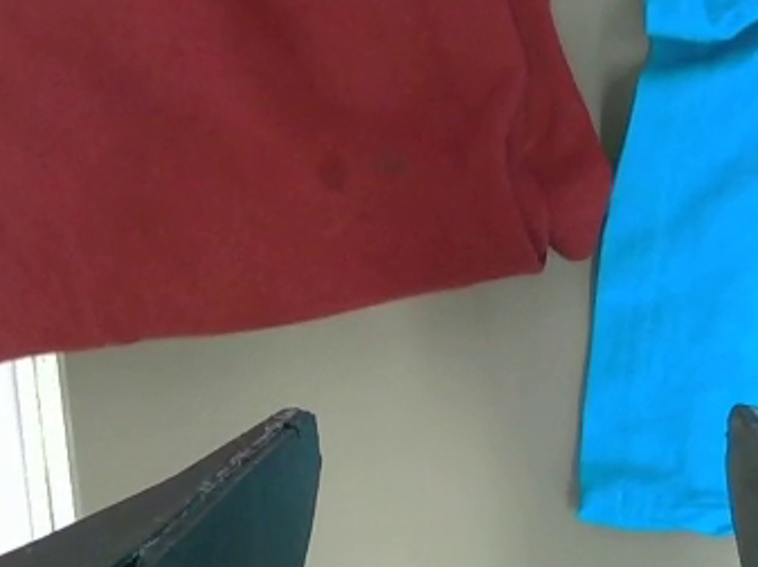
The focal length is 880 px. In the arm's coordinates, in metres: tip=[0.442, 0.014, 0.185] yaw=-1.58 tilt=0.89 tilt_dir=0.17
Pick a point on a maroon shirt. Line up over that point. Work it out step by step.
Maroon shirt: at (210, 91)
Where the gripper would land: (624, 369)
Offset right in the picture ≈ -0.122 m
Offset up in the picture ≈ 0.090 m
Picture right, in the arm's axes = (cos(yaw), sin(yaw)) = (cos(-1.58), sin(-1.58)) = (-0.009, -1.000)
Picture up, in the arm's axes = (-sin(yaw), cos(yaw)) = (1.000, -0.009)
Move = offset right * picture right + offset up * picture up = -0.122 * (-0.009, -1.000) + 0.090 * (1.000, -0.009) = (0.091, 0.121) m
New position = tip + move = (0.442, 0.014) + (0.091, 0.121) = (0.533, 0.135) m
Length of the move = sqrt(0.091^2 + 0.121^2) = 0.151 m
Lined up before the move (within 0.02 m)? 0.151 >= 0.02, so no
